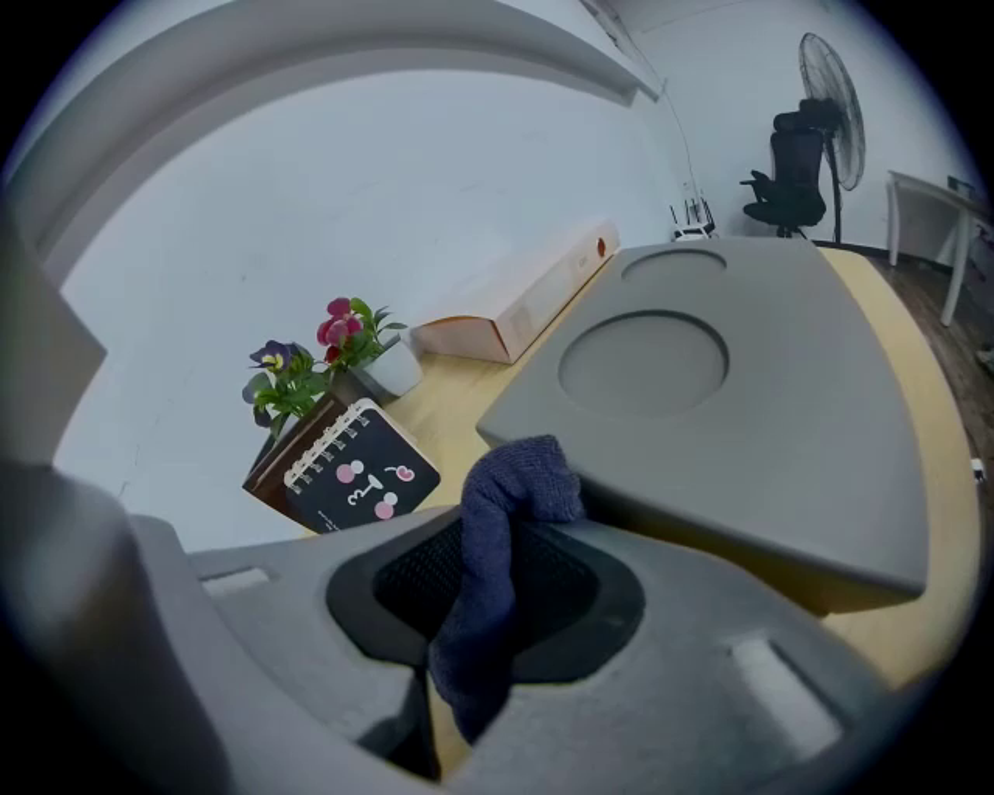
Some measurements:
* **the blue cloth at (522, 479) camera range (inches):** 3.7
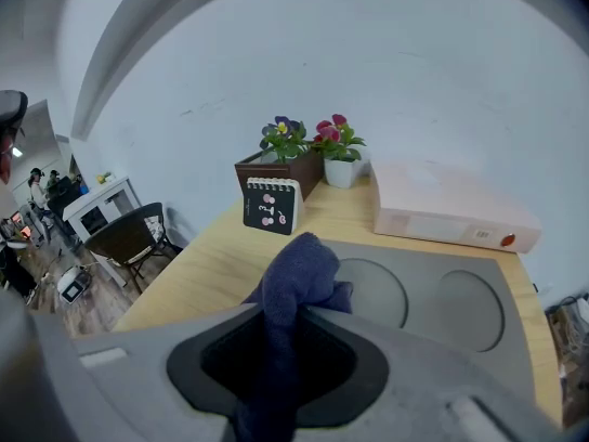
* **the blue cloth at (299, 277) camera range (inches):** 3.9
